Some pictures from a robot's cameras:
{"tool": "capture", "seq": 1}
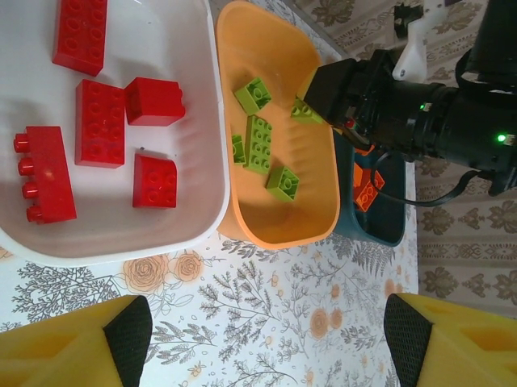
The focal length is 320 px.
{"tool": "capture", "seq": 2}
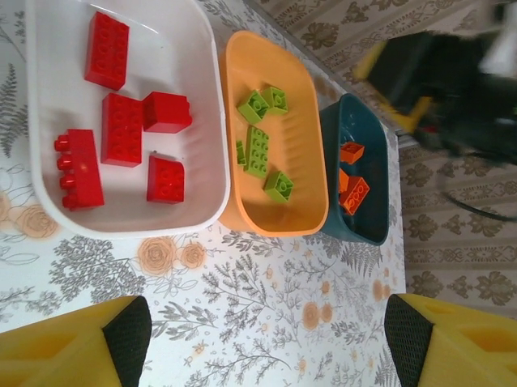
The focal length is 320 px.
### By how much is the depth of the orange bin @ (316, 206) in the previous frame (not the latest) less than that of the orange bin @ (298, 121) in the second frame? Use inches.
2.8 inches

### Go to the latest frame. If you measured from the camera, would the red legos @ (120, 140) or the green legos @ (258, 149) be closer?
the red legos

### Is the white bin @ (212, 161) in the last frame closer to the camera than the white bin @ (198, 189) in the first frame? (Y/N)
N

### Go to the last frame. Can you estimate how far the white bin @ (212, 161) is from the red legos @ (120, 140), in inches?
3.5 inches

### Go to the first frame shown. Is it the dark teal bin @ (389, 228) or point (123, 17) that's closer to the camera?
point (123, 17)

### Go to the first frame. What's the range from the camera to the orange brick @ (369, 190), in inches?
20.0 inches

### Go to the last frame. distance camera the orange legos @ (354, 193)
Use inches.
21.7 inches

